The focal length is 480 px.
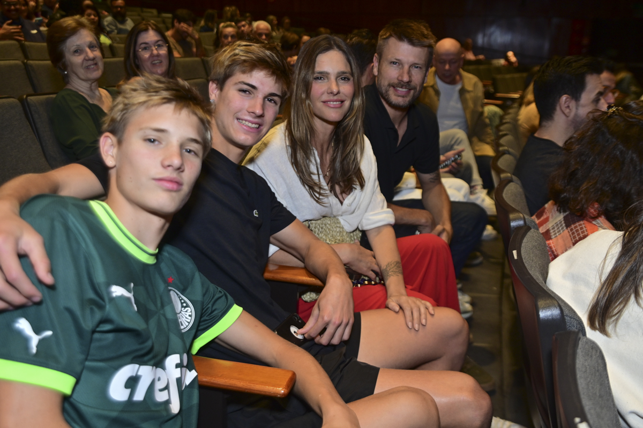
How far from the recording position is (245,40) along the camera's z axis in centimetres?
144

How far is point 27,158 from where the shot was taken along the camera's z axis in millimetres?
1593

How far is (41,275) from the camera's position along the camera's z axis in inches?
25.5

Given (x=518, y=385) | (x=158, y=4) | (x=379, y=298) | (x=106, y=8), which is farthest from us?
(x=158, y=4)

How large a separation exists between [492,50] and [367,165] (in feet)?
38.9

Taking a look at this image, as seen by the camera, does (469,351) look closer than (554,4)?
Yes

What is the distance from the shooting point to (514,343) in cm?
229

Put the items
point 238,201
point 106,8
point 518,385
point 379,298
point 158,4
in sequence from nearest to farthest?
point 238,201 → point 379,298 → point 518,385 → point 106,8 → point 158,4

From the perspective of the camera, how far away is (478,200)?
3.12 meters

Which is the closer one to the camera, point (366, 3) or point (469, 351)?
point (469, 351)

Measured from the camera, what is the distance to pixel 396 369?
1316 mm

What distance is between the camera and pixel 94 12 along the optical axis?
5.04 metres

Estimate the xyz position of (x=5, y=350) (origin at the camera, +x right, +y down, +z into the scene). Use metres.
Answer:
(-0.43, 0.18, 0.65)

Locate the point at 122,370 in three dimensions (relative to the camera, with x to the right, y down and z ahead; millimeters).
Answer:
(-319, 252, 770)

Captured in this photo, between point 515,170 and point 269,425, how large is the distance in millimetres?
1601

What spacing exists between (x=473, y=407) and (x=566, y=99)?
5.24 feet

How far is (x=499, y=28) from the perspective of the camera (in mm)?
12102

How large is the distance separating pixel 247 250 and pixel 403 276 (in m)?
0.68

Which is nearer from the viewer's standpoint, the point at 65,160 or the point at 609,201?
the point at 609,201

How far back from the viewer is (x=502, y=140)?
248 centimetres

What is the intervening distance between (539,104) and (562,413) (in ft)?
6.47

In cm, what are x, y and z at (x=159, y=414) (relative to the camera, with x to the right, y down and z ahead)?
(-28, 35, 83)

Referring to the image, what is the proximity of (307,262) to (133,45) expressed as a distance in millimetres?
1652
